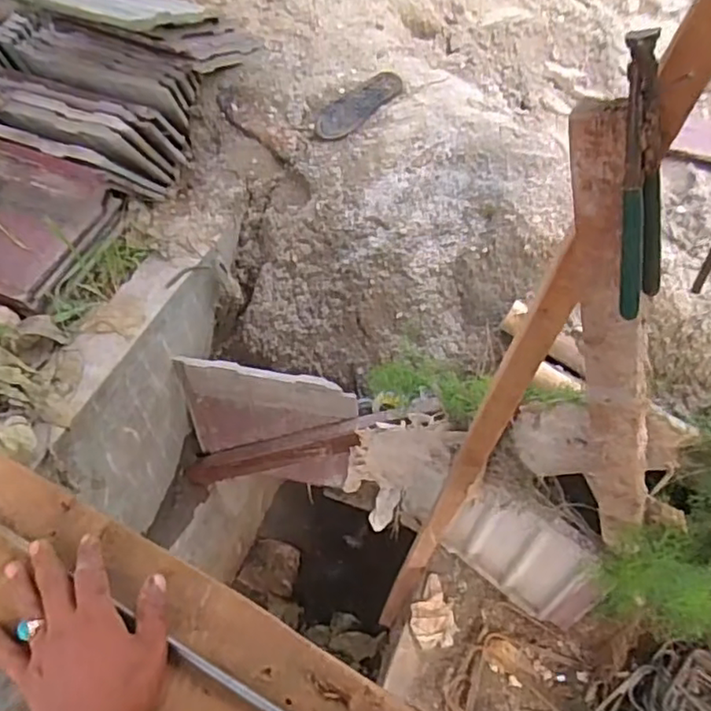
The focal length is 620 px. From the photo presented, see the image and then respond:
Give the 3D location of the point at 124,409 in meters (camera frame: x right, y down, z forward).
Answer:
(-0.445, 0.104, 1.203)

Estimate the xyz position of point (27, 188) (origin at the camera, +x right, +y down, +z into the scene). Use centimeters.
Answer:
(-67.4, -34.4, 128.3)

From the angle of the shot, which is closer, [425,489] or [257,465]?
[425,489]

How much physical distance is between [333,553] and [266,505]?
0.253 metres

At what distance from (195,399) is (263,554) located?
2.476ft

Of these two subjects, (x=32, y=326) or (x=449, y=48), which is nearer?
(x=32, y=326)

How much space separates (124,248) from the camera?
129.1 cm

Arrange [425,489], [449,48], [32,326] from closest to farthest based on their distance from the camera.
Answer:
[32,326]
[425,489]
[449,48]

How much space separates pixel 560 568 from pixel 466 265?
61.8 centimetres

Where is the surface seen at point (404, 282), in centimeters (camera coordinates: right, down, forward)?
(10.0, -14.8, 127.2)

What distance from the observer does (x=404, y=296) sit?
50.17 inches

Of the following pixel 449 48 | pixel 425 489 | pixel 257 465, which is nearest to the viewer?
pixel 425 489

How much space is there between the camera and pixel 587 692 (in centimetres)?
119.4

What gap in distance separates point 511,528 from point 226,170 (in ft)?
3.181

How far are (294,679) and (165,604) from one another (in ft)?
0.366

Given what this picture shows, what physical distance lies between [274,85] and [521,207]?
0.667 m

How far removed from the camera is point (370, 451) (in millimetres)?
1245

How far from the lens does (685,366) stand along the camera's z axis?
107.9 centimetres

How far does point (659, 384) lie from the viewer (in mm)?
1108

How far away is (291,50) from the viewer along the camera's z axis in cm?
154.7

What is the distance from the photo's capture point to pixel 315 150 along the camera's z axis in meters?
1.406

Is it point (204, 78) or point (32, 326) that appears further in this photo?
point (204, 78)

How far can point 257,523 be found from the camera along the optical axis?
74.59 inches
